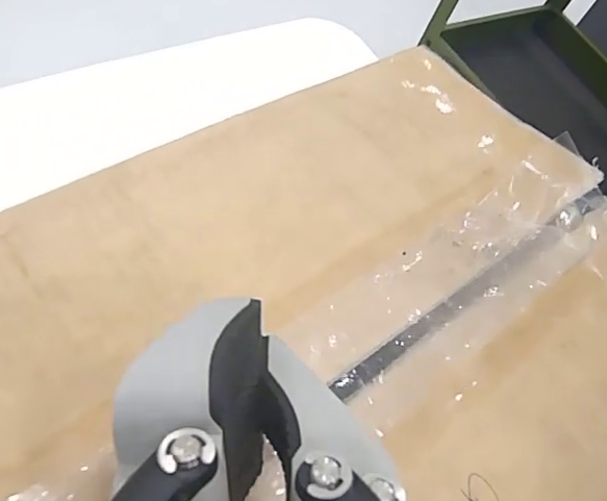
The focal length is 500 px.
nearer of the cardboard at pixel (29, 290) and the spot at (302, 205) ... The cardboard at pixel (29, 290)
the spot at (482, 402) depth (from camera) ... 18.3 centimeters
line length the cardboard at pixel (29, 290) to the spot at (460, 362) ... 15.7 centimeters
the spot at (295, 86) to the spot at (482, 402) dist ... 38.6 centimeters
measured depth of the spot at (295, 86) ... 50.0 centimeters
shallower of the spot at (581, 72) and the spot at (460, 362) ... The spot at (460, 362)
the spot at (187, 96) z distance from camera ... 45.4 centimeters
